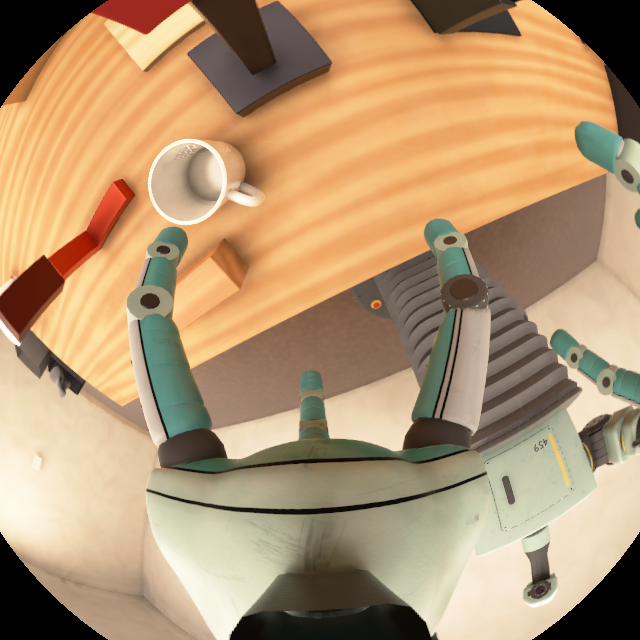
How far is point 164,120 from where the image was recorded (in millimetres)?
170

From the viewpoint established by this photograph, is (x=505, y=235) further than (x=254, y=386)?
No

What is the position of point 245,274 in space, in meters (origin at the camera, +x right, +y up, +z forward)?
(-0.106, 0.065, 0.315)

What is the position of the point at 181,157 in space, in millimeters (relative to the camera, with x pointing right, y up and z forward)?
(-160, 188, 187)

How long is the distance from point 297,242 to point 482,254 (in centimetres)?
134.7

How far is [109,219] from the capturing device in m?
0.222

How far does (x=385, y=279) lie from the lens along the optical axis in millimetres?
673

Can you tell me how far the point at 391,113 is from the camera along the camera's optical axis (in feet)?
0.647

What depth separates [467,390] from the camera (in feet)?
0.160

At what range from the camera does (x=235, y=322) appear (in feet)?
1.337

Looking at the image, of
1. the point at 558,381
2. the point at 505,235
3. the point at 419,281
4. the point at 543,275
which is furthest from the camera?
the point at 543,275

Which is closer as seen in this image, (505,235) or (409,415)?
(505,235)

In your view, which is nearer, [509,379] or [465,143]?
[465,143]

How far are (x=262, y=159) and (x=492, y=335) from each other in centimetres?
48.9

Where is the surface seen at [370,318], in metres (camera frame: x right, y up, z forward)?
(0.316, 0.009, 1.424)

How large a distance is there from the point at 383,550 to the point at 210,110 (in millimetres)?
358

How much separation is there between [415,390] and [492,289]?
1.435 metres

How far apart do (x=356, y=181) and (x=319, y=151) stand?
0.205 ft

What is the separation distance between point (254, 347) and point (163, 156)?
145.6cm

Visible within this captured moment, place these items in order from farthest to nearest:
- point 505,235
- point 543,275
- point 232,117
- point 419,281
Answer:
point 543,275
point 505,235
point 419,281
point 232,117

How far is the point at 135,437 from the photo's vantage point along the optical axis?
255.6 cm

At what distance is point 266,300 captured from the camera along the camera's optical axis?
38.0cm

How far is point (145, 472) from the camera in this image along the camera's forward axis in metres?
2.372
